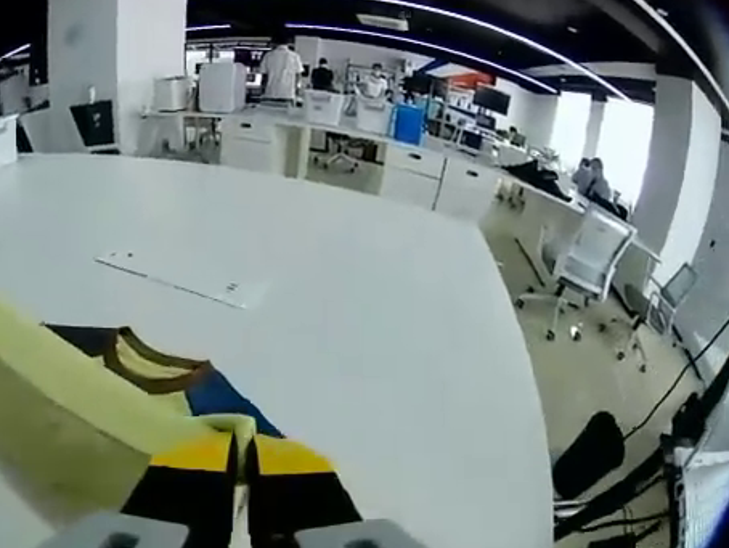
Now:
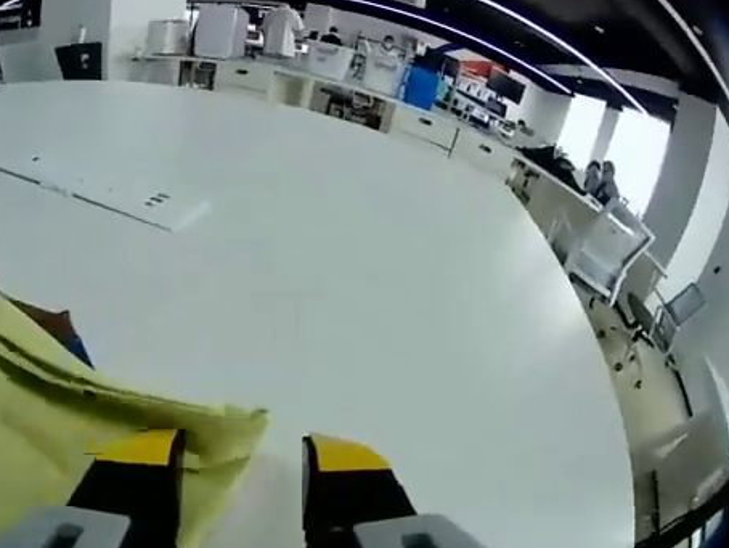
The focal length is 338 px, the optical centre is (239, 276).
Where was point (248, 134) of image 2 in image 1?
[270, 219]
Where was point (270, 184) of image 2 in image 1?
[293, 267]
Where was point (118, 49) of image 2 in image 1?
[126, 104]
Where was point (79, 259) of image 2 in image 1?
[198, 330]
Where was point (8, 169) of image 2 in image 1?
[112, 263]
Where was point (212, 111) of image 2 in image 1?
[239, 195]
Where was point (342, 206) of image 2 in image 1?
[339, 278]
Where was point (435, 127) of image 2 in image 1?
[424, 161]
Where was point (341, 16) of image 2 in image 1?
[329, 46]
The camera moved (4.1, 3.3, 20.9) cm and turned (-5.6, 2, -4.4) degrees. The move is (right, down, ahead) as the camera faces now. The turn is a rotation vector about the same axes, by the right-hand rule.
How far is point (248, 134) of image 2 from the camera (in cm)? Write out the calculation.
Same point in image 1: (270, 219)
Lens distortion: too large to triangulate
Estimated depth ≈ 48.4 cm
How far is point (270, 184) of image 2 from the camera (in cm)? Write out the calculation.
Same point in image 1: (293, 267)
Lens distortion: small
Corrected for the turn = (293, 267) rotated by (5.6, -2, 4.4) degrees = (283, 238)
Disparity in y = 238 - 184 = 54 px
Pixels from centre = 238 - 276 = -38 px
Depth = (focal length * move down - pixels from centre * move ahead) / disparity = (338 * 3.3 - (-38) * 20.9) / 54 = (1115.4 - (-794.2)) / 54 = 1909.6 / 54 = 35.4 cm
